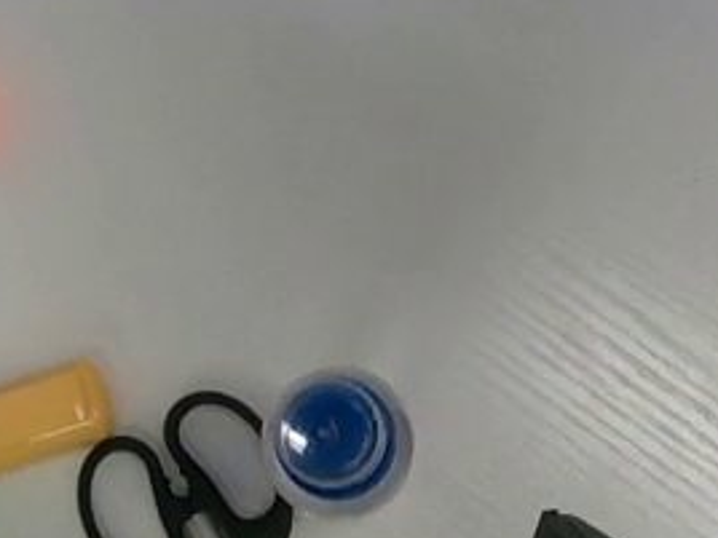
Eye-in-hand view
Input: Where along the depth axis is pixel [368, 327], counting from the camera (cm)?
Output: 29.7 cm.
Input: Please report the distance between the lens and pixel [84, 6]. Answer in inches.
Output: 12.5 in.
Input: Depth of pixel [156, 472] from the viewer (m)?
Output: 0.286 m.
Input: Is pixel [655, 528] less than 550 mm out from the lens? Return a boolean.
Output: True
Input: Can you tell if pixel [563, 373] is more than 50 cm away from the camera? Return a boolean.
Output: False
